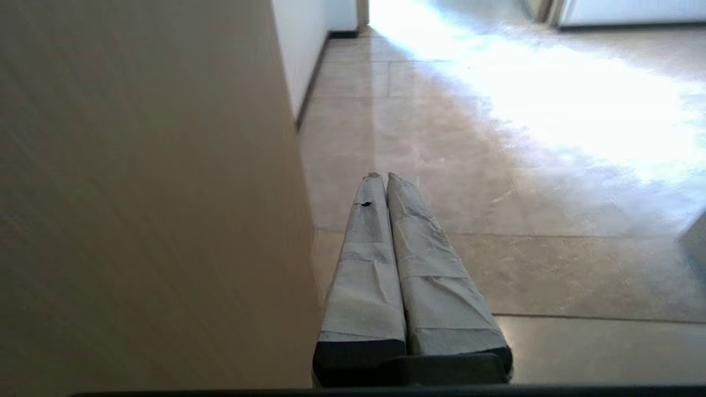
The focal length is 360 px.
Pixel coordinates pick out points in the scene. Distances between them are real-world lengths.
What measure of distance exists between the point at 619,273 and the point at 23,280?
3.585ft

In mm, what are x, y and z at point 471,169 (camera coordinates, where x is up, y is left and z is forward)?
(116, -395, 1206)

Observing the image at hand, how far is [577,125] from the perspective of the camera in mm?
1367

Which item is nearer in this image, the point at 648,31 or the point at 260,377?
the point at 260,377

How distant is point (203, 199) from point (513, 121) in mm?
1387

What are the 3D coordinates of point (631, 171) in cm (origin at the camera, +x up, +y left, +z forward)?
(10.7, -90.1, 115.9)

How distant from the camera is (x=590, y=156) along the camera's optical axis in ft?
4.03

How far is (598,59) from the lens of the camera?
5.855 ft

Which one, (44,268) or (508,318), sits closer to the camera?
(44,268)

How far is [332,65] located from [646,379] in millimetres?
1745

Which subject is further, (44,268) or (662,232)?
(662,232)

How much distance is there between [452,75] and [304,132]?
2.659 ft

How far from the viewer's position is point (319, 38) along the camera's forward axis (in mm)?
1842

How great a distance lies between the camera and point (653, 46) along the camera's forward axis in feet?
6.15

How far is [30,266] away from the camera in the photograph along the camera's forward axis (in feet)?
0.50

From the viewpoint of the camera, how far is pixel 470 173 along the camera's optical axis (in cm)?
119.2

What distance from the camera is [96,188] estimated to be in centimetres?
18.7

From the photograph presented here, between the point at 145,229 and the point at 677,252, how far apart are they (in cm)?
119.6

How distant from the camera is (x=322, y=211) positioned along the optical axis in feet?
3.60

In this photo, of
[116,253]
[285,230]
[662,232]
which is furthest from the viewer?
[662,232]

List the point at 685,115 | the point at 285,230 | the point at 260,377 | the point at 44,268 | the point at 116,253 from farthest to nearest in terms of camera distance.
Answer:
the point at 685,115
the point at 285,230
the point at 260,377
the point at 116,253
the point at 44,268

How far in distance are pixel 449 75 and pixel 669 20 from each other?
137.8 cm

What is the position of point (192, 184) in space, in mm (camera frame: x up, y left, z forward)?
(15, 127, 283)
